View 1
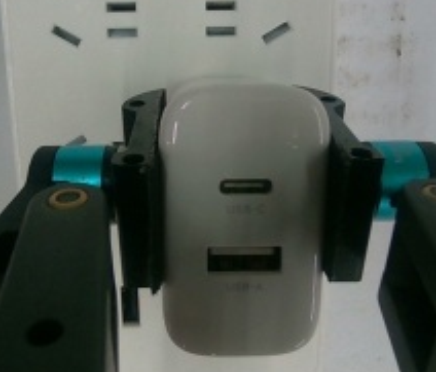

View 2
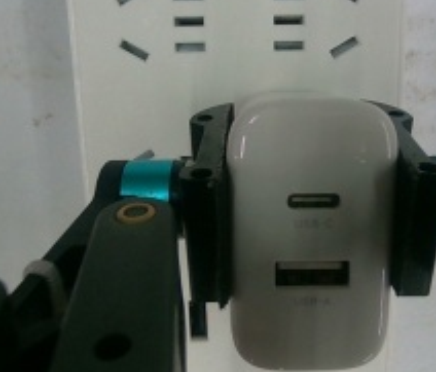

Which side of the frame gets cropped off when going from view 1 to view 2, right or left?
right
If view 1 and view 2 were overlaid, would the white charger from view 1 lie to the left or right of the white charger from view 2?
left
